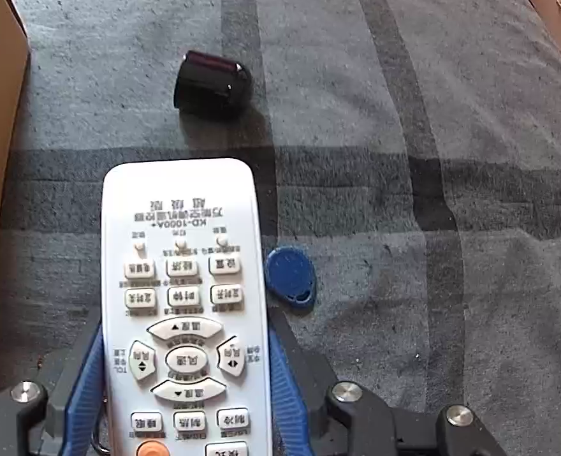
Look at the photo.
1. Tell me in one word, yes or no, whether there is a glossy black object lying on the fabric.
Yes
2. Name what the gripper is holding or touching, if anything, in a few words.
A white remote control
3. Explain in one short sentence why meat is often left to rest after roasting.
Resting helps the meat keep its juices when it is cut.
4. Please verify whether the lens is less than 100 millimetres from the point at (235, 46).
No
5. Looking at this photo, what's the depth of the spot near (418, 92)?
I'd estimate 262 millimetres.
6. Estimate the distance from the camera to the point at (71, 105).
218 millimetres from the camera.
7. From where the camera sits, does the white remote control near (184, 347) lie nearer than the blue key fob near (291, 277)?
Yes
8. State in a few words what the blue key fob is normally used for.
Opening electronic door locks
